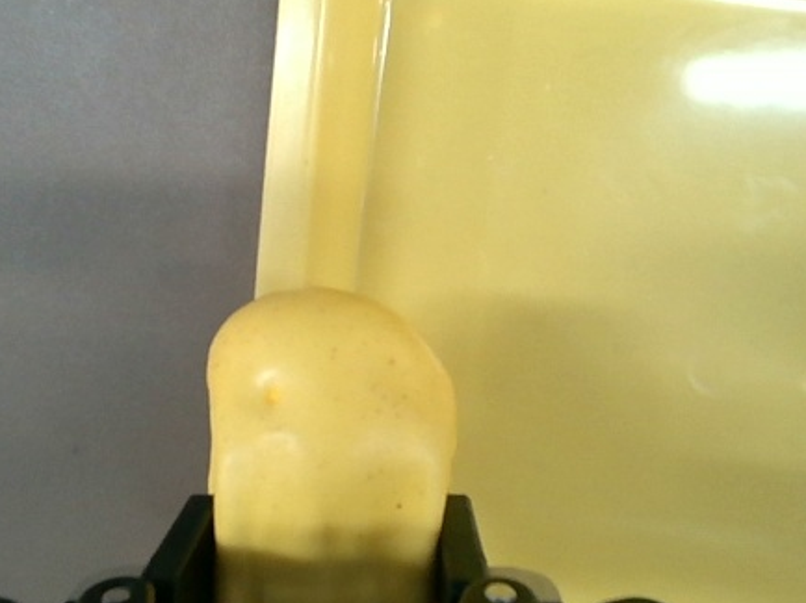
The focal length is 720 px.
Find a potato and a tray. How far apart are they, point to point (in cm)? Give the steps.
Potato: at (331, 455), depth: about 13.1 cm
Tray: at (665, 303), depth: about 22.1 cm
Gap in the image plane: about 10.1 cm
Depth gap = 22.1 - 13.1 = 9.0 cm
Total distance = sqrt(gap in the image plane^2 + depth gap^2) = sqrt(10.1^2 + 9.0^2) = 13.5 cm
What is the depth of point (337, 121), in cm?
22.3
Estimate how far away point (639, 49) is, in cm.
21.0
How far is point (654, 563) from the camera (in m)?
0.234
